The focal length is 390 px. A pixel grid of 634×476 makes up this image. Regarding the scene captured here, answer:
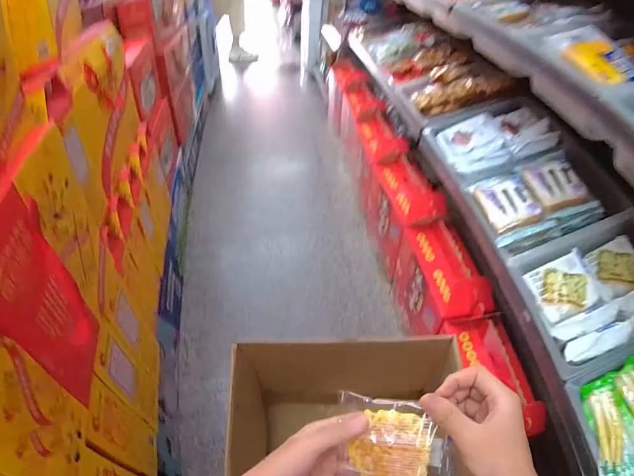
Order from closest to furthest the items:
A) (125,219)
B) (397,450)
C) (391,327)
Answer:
(397,450) → (125,219) → (391,327)

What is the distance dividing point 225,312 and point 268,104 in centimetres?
172.8

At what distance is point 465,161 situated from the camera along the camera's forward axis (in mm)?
826

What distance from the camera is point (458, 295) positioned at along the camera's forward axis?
2.632 feet

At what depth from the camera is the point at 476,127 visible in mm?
882

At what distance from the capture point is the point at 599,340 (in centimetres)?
47.7

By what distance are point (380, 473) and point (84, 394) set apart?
0.426m

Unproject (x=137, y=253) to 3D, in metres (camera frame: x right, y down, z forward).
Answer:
(-0.414, 0.024, 0.842)

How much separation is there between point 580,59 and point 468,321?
1.823 feet

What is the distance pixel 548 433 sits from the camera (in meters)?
0.611

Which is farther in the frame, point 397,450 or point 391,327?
point 391,327

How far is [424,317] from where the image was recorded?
92.2cm

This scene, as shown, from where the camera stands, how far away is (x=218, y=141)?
78.10 inches

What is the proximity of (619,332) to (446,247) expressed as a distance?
486 millimetres

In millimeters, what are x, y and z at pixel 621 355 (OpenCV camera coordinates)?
(470, 162, 451)

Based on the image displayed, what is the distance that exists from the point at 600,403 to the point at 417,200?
0.688 metres

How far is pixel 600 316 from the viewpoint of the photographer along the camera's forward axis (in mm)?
500

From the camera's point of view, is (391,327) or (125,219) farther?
(391,327)

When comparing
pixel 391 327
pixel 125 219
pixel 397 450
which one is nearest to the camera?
pixel 397 450

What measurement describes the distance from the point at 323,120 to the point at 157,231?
50.82 inches

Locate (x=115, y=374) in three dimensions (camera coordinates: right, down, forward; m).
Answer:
(-0.355, 0.220, 0.586)

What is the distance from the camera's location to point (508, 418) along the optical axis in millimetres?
277
